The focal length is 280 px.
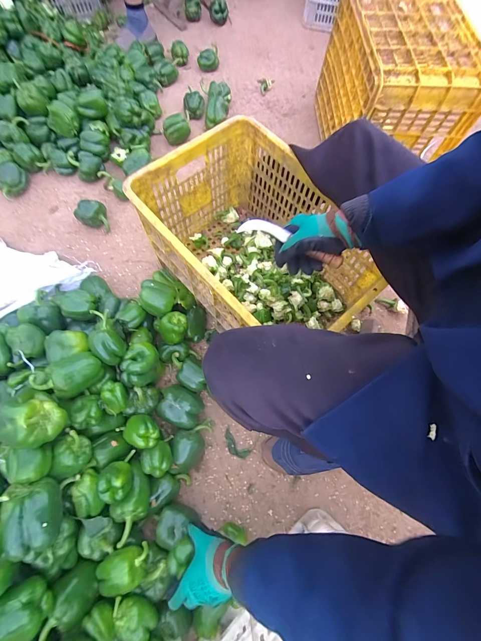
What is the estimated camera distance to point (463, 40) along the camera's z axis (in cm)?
69.7

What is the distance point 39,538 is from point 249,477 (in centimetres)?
39.3

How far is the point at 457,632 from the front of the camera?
193mm

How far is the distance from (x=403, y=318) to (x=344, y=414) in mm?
573

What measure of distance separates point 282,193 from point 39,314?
0.637 m

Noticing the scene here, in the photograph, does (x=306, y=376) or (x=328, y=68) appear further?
(x=328, y=68)

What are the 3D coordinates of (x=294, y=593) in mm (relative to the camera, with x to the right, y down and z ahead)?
(61, 306, 316)

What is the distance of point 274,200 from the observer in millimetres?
749

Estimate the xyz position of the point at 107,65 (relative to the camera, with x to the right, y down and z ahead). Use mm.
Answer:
(-498, -959, 1060)

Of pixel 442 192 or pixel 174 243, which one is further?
pixel 174 243

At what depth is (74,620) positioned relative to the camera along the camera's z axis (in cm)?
45.0

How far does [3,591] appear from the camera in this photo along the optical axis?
402mm

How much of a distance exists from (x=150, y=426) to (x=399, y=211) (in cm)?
55.8

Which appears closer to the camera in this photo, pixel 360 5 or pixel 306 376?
pixel 306 376

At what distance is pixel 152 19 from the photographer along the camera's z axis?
50.00 inches

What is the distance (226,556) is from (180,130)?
1117mm

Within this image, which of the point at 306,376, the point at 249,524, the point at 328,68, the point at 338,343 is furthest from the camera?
the point at 328,68

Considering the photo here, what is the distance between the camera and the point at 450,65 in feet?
2.168

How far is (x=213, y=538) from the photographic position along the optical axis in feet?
1.418

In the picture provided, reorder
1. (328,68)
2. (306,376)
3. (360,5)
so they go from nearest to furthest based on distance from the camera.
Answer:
(306,376), (360,5), (328,68)

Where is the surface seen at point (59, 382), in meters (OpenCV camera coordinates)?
(-0.320, 0.111, 0.500)

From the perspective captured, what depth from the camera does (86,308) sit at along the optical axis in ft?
2.141

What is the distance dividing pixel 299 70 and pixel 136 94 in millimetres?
698
